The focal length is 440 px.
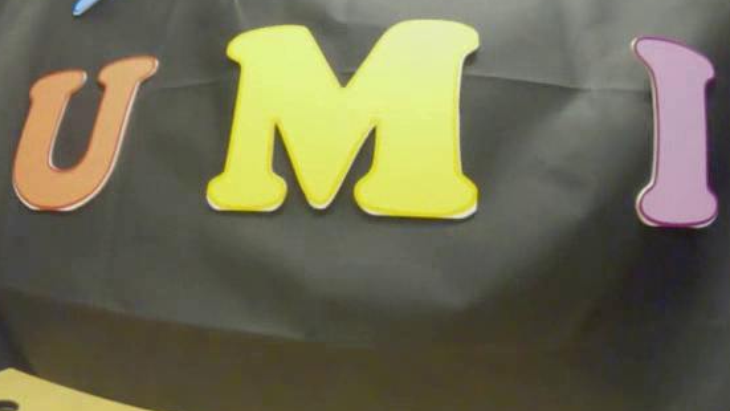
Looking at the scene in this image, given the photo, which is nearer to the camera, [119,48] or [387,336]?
[387,336]

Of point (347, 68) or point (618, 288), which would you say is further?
point (347, 68)

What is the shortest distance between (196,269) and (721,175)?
0.77 metres

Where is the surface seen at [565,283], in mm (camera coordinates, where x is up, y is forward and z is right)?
(-107, 491, 255)

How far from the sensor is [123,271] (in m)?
0.53

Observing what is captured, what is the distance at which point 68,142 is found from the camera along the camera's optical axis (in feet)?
1.86

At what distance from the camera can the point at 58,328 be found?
0.51 metres

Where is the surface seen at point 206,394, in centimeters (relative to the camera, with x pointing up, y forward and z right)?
(-29.3, 51.6, -23.2)

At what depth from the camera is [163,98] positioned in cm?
59.5

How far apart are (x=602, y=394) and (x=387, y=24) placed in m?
0.69

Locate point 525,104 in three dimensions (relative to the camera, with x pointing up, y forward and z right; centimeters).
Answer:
(16.0, 52.9, 21.0)

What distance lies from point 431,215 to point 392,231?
0.05 metres

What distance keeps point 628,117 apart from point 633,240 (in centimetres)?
19.2

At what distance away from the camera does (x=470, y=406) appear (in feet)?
1.66

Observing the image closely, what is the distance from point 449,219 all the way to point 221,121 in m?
0.36

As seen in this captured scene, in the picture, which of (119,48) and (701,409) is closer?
(701,409)

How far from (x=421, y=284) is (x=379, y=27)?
423 mm

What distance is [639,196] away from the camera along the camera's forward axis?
475 mm

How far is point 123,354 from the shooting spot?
1.683 ft

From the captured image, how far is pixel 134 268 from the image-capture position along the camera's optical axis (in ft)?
1.76

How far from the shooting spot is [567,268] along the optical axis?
491 millimetres
